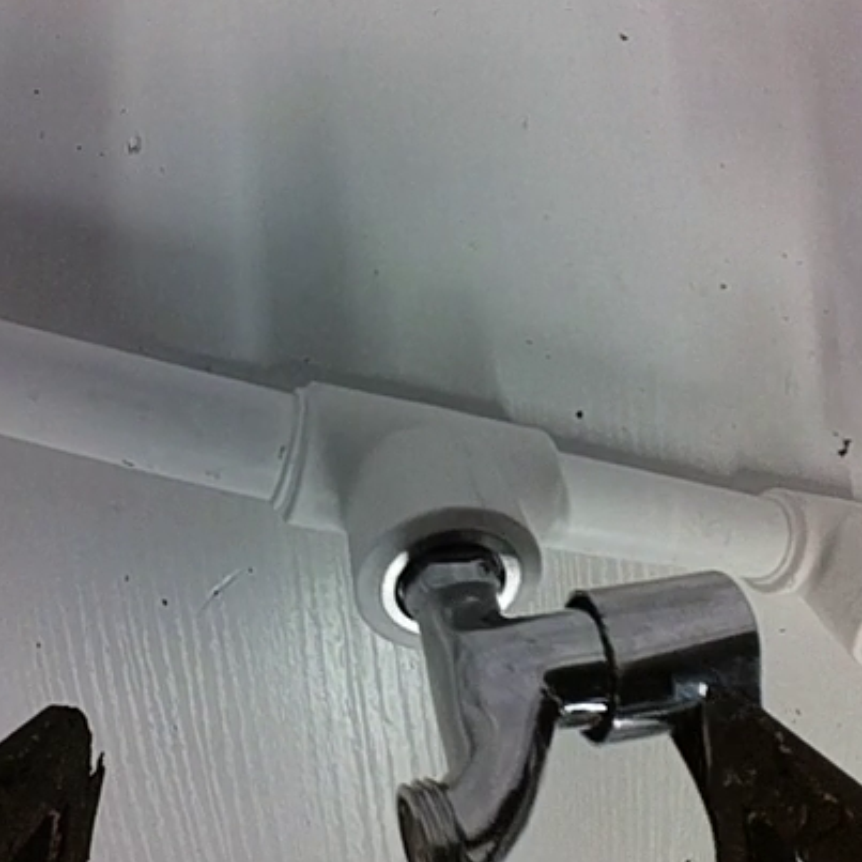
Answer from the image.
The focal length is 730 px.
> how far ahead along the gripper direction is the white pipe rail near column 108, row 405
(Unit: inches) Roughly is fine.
3 in.
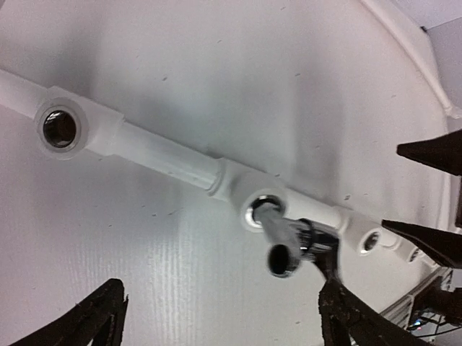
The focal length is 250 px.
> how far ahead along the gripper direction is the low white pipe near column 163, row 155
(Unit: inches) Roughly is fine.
4 in.
